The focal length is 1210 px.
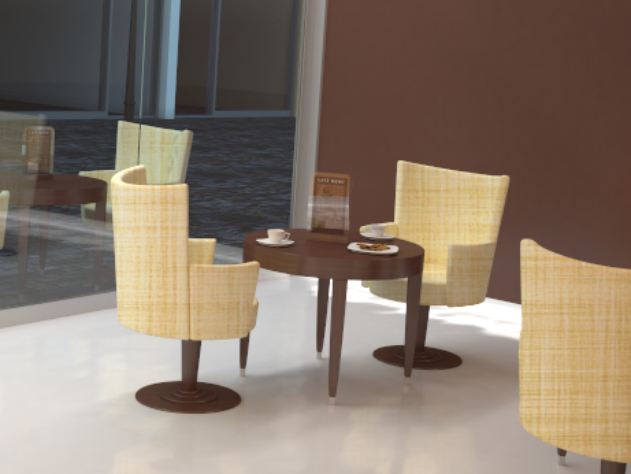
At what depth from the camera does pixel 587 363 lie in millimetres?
3935

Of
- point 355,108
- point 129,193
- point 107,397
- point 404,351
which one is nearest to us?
point 129,193

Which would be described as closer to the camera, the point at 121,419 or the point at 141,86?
the point at 121,419

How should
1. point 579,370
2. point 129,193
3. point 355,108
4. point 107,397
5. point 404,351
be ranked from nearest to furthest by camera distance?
point 579,370, point 129,193, point 107,397, point 404,351, point 355,108

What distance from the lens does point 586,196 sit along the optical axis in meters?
7.26

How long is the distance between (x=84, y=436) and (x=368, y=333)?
2442mm

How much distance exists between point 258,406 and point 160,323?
0.64 meters

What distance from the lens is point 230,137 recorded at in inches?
309

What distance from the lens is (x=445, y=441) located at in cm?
517

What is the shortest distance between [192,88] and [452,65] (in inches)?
66.1

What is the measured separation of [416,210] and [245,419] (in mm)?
1939

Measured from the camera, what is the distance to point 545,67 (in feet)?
24.2

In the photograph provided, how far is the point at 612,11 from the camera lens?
23.1ft

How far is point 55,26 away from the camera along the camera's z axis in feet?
21.5

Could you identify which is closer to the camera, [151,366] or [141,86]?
[151,366]

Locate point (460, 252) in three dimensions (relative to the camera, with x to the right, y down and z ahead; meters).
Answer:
(0.73, 0.08, 6.11)

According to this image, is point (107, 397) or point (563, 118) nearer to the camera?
point (107, 397)

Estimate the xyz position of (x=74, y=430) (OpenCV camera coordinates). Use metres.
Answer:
(-0.98, 0.79, 4.98)

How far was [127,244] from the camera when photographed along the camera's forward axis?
5.18 metres

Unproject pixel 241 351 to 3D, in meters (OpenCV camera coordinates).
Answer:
(-0.36, 0.55, 5.92)

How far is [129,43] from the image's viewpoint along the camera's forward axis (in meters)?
7.00

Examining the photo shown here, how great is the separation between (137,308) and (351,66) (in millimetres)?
3528

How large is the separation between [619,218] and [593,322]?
338cm
